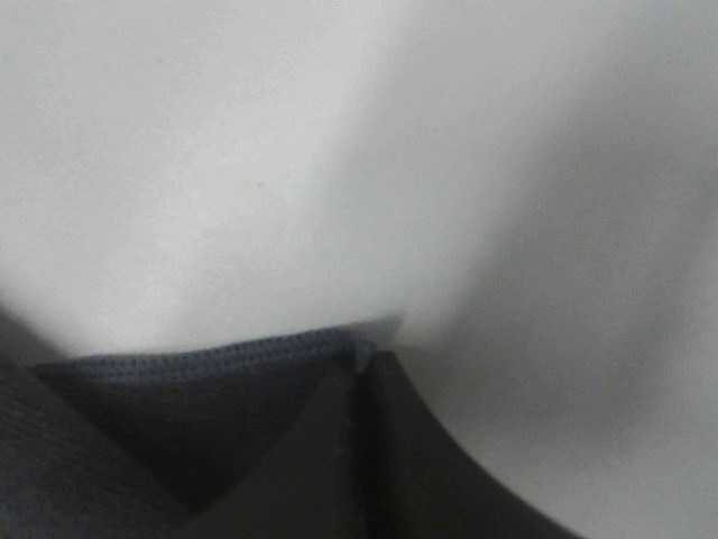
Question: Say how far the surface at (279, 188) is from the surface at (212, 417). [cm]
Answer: 5.1 centimeters

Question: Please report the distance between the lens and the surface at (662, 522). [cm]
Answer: 12.4 centimeters

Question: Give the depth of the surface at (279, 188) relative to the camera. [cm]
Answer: 11.7 centimeters

